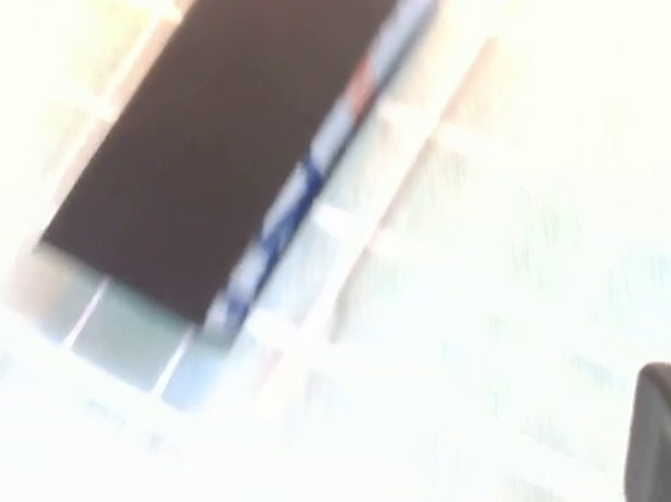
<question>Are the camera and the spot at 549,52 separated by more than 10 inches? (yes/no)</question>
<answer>yes</answer>
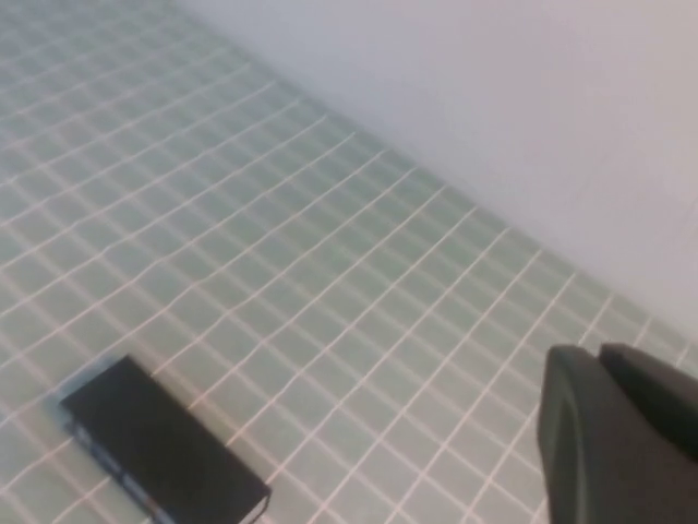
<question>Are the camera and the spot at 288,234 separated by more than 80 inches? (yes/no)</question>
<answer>no</answer>
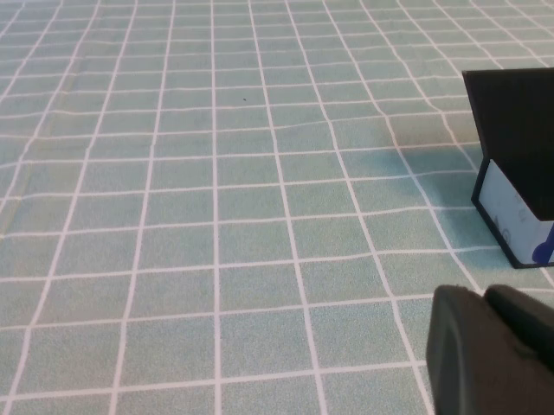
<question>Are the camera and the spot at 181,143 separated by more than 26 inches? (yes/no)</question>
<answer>no</answer>
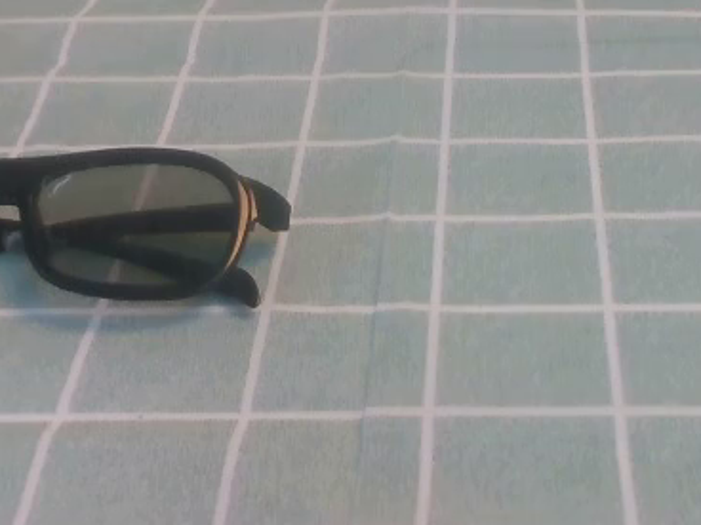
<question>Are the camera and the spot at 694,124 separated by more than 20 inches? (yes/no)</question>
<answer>no</answer>
